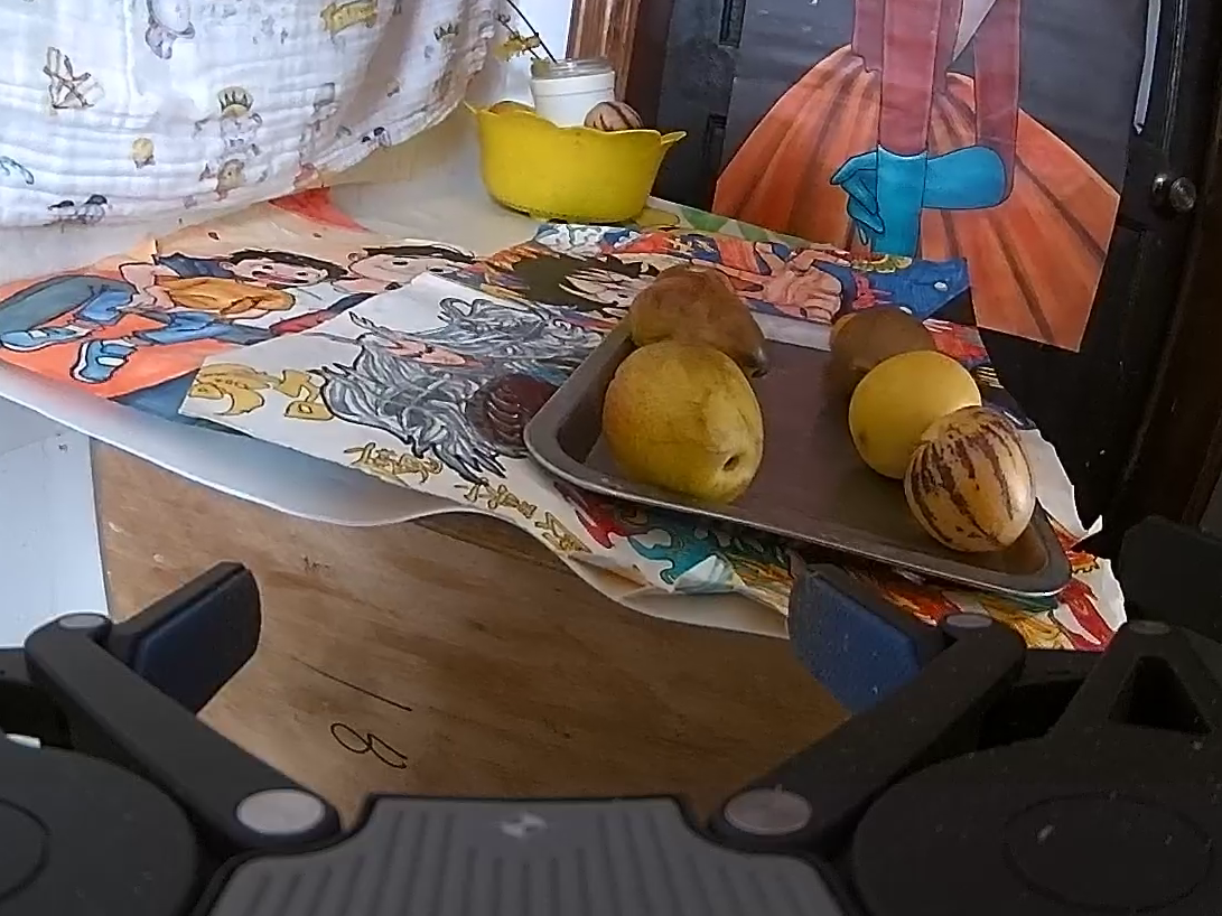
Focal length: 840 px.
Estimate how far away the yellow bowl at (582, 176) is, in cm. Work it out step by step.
Actual span ≈ 16.4 cm
Edge pixels: (481, 152), (653, 182)
Apparent span = √((653 − 481)² + (182 − 152)²) = 175 px
Depth = focal length × actual span / apparent span = 840 × 16.4 / 175 = 78.7 cm
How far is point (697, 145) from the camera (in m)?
1.103
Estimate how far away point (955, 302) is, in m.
0.592
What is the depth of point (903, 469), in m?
0.311
